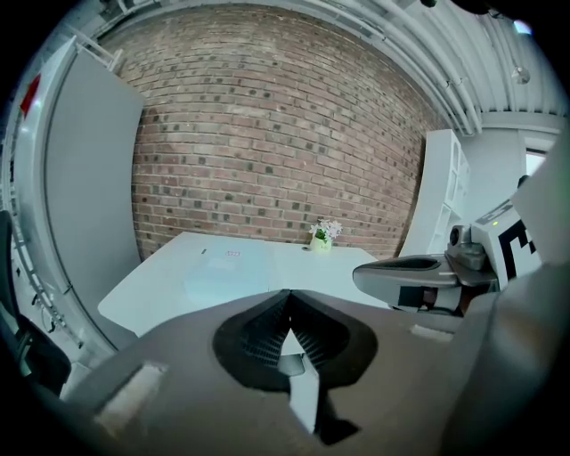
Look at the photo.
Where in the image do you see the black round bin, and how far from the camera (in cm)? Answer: no black round bin visible
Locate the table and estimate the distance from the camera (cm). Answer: [347, 267], 63 centimeters
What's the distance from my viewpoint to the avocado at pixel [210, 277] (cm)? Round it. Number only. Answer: not in the image
